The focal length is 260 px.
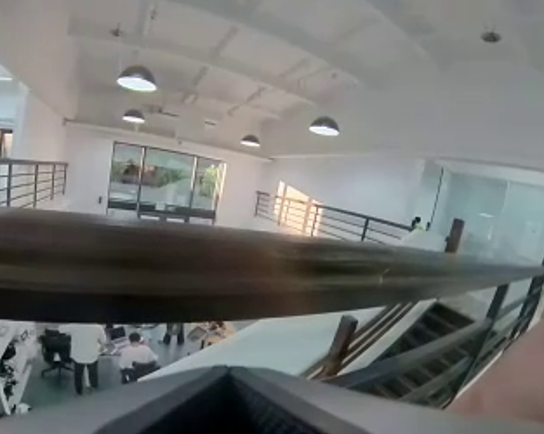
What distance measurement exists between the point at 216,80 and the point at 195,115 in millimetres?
821

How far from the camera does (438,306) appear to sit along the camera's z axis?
290.1cm

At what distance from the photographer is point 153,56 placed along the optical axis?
13.152ft

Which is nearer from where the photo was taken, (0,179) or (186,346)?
(0,179)

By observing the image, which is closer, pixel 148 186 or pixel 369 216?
pixel 369 216

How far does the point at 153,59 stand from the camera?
13.507 feet

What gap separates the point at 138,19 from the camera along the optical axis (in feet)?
9.982

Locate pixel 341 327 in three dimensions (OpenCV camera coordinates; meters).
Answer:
(0.685, 1.038, 2.358)

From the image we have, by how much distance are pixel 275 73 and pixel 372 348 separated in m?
4.530

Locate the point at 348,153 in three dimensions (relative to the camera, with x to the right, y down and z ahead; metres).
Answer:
(1.354, -1.125, 4.615)

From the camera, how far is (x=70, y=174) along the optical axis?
5.026m

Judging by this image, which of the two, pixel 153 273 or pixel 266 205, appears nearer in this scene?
pixel 153 273

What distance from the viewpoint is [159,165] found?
20.538 feet

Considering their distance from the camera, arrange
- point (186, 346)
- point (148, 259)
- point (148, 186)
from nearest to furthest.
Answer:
point (148, 259) < point (186, 346) < point (148, 186)

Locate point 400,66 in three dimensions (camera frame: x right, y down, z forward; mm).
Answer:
(2011, -2326, 3712)

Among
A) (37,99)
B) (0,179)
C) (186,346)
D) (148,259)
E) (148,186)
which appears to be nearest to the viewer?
(148,259)

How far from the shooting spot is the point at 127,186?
5928mm

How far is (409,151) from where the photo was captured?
3724mm

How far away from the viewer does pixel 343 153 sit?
15.441 ft

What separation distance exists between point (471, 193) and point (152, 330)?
6.694 meters

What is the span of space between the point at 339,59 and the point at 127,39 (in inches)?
127.67

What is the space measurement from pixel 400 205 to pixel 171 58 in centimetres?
464.3

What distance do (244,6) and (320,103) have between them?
2.544 metres
